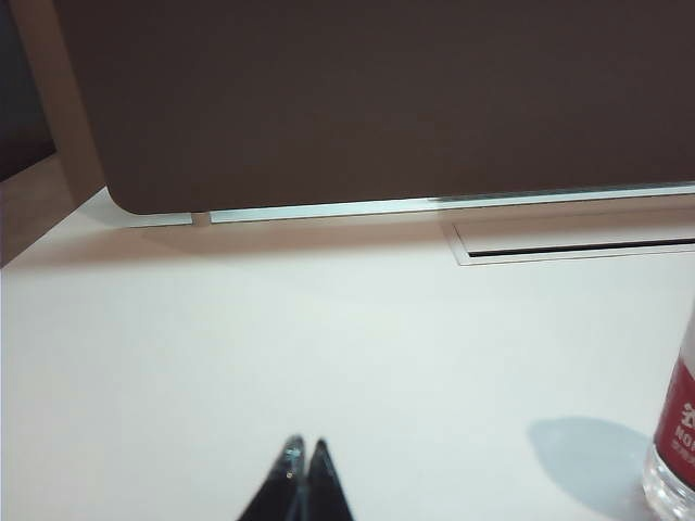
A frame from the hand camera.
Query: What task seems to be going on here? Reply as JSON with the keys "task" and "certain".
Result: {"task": "unclear; possibly reaching toward something on the white surface", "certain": false}
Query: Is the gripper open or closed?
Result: The gripper looks closed or nearly closed, with its two dark tips close together.
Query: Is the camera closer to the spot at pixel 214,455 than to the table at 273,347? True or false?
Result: True
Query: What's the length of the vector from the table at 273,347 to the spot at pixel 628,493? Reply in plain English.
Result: Looks like 26.1 centimeters.
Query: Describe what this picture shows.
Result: A dark two-pronged gripper points over a white desk with a dark brown panel along the back, a slotted cover set into the surface, and part of a clear bottle with a red label at the right edge.
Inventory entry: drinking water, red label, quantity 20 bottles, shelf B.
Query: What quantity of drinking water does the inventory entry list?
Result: The entry lists 20 bottles of drinking water.
